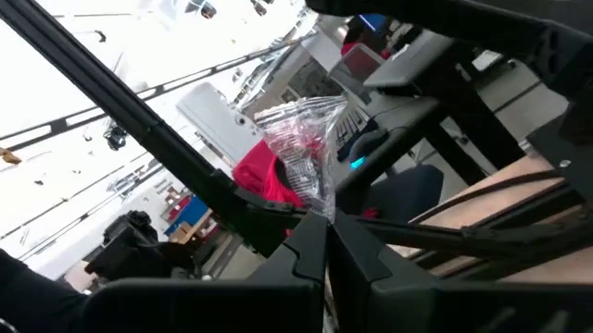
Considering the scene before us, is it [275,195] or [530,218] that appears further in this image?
[275,195]

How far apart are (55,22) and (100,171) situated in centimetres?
515.5

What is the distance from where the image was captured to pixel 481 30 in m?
0.26

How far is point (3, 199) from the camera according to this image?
3617mm

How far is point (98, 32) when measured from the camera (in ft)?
9.83

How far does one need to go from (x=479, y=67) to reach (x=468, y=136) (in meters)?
2.60

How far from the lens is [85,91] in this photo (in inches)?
14.24

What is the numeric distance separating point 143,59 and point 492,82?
3.73 metres

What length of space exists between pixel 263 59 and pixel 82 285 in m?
3.90

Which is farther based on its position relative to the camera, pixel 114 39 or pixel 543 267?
pixel 114 39

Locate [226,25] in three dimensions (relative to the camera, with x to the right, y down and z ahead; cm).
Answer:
(-102.1, -207.6, 436.2)

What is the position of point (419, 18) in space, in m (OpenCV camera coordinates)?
(0.115, -0.139, 0.279)

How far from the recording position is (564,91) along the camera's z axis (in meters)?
0.23

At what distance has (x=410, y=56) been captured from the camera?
863 millimetres

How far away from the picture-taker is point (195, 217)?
3.20 m

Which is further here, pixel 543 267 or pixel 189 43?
pixel 189 43

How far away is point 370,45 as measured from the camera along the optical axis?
2214 mm
